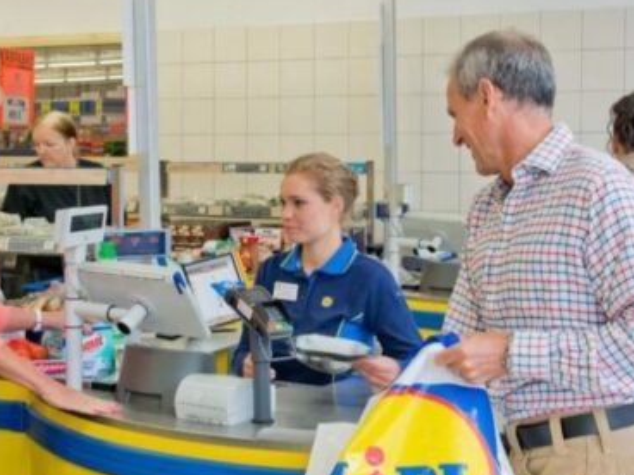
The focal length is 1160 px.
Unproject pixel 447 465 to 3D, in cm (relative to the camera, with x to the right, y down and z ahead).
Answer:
(24, 43, 220)

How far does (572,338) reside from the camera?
220 centimetres

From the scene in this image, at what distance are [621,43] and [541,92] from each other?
529cm

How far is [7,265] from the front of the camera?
514 cm

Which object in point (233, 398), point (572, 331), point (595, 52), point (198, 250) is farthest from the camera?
point (595, 52)

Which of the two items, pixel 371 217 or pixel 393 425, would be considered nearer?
pixel 393 425

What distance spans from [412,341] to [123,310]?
883mm

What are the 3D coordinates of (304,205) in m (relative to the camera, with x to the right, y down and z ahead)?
(-0.04, -0.10, 3.56)

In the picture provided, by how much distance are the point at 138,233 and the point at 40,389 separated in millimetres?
754

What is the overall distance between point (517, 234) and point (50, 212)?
10.7 ft

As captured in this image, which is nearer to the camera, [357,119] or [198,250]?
[198,250]

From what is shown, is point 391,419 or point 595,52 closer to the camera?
point 391,419

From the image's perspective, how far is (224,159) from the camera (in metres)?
8.31

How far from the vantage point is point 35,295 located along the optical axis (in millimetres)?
4240

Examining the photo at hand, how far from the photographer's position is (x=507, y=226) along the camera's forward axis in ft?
7.71

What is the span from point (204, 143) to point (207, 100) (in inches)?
12.3

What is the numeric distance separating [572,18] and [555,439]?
553cm

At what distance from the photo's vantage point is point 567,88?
748cm

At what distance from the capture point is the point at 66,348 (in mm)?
3413

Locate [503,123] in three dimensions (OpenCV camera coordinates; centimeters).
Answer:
(37, -23, 233)

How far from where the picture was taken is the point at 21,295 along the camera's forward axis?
5.10 m

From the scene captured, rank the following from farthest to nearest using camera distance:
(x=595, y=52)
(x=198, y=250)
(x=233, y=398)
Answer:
(x=595, y=52)
(x=198, y=250)
(x=233, y=398)

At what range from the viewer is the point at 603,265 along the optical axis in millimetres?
2206
